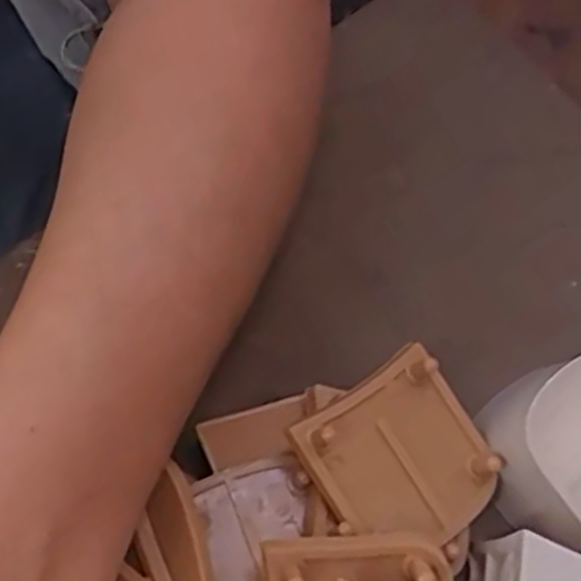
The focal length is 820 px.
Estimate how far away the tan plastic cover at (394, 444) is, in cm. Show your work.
Opposite edges: (351, 388), (455, 536)
True size ≈ 5.2 cm
Size in the image = sqrt((455 - 351)^2 + (536 - 388)^2) = 181 px
Depth = focal length * true size / size in the image = 820 * 5.2 / 181 = 23.6 cm
